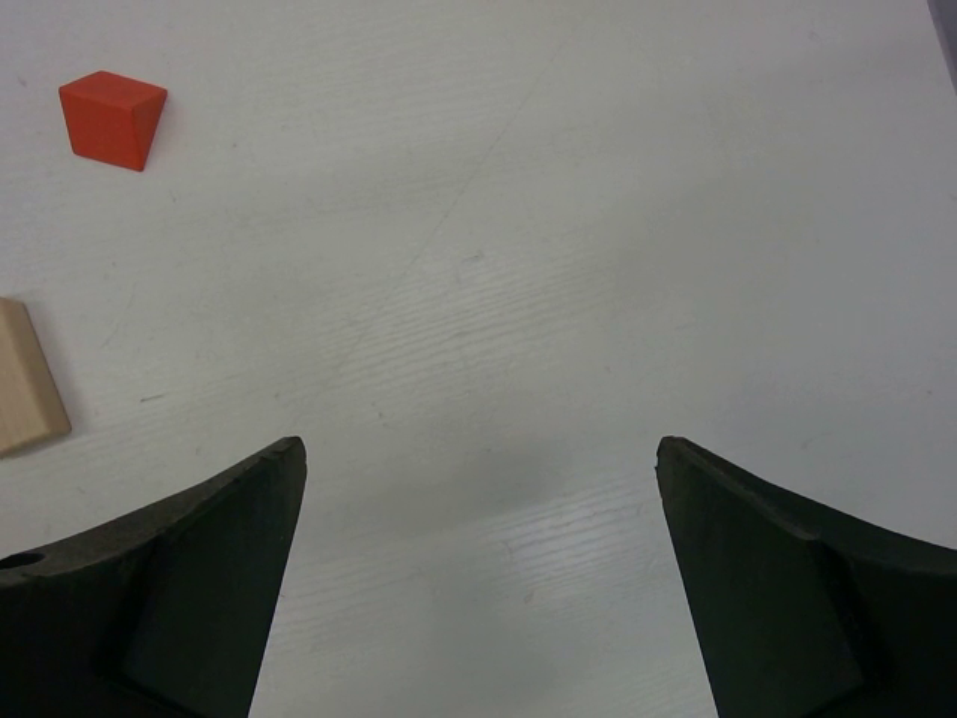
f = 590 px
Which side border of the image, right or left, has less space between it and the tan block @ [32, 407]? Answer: left
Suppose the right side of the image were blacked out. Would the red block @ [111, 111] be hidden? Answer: no
